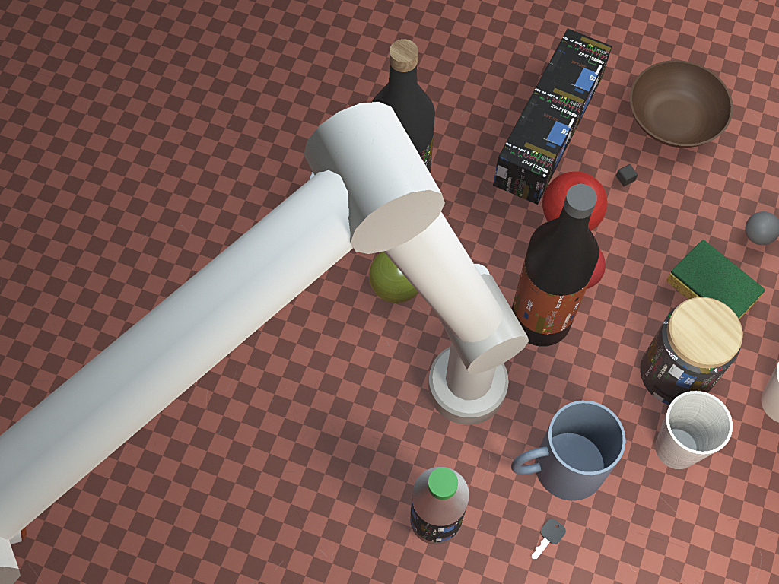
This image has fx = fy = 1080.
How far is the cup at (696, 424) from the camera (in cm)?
126.9
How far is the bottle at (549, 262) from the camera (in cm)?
112.6
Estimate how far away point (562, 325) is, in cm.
127.1
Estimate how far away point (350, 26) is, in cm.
152.1
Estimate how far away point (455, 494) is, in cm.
110.1
